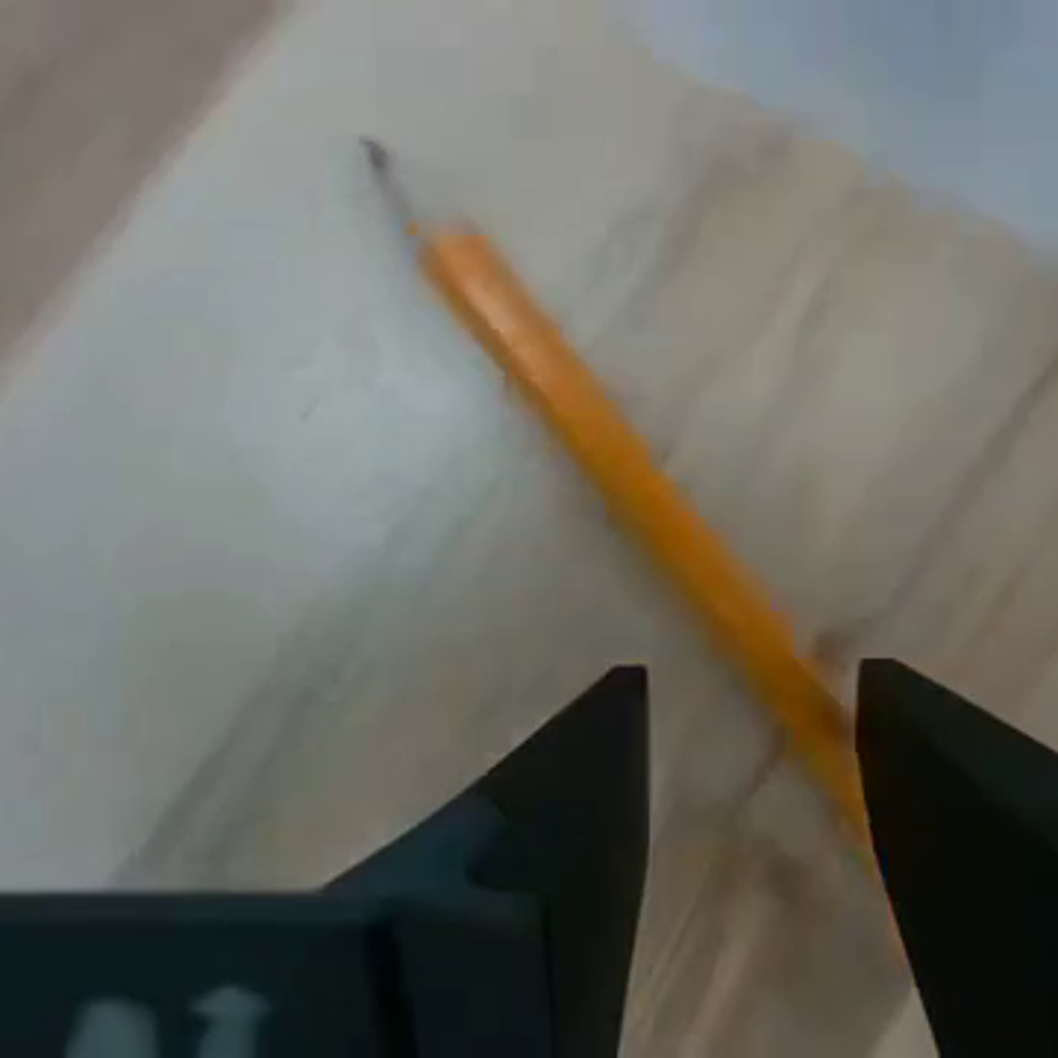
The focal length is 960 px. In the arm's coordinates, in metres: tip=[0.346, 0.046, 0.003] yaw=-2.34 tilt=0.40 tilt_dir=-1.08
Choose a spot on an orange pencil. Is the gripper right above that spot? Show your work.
Orange pencil: pixel (465, 268)
Spot straight below the gripper: (734, 694)
Error right in the picture ≈ -0.033 m
Error up in the picture ≈ 0.051 m
Picture right, in the arm's axes = (cos(yaw), sin(yaw)) = (cos(-2.34), sin(-2.34)) = (-0.696, -0.718)
Picture up, in the arm's axes = (-sin(yaw), cos(yaw)) = (0.718, -0.696)
Move = error right × picture right + error up × picture up = -0.033 × (-0.696, -0.718) + 0.051 × (0.718, -0.696) = (0.060, -0.012) m
Goal = tip + move = (0.346, 0.046) + (0.060, -0.012) = (0.406, 0.034) m
Length of the move = √(0.060² + (-0.012)²) = 0.061 m
Lined up (within 0.02 m)? 0.061 ≥ 0.02, so no
